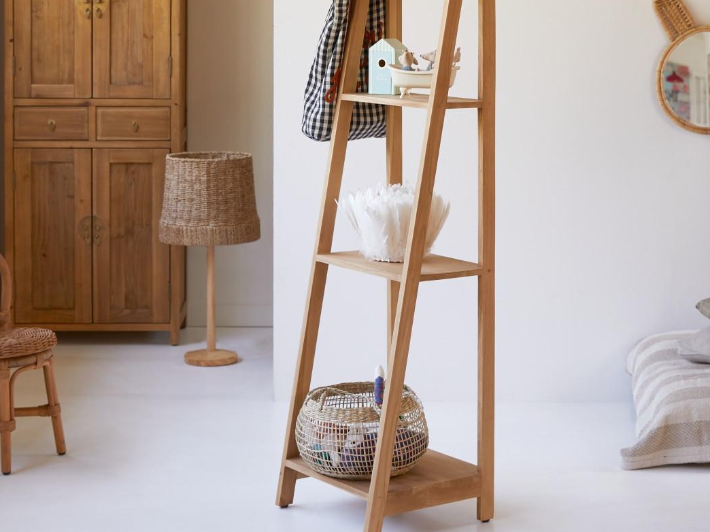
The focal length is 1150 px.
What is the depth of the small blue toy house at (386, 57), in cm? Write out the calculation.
Endpoints: (387, 38), (387, 95)
Real size ≈ 15.0 cm
Size in the image = 95 − 38 = 57 px
Depth = focal length × real size / size in the image = 1150 × 15.0 / 57 = 302.6 cm
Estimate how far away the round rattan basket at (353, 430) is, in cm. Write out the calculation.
Endpoints: (295, 432), (428, 432)
Real size ≈ 34.8 cm
Size in the image = 428 − 295 = 133 px
Depth = focal length × real size / size in the image = 1150 × 34.8 / 133 = 300.9 cm
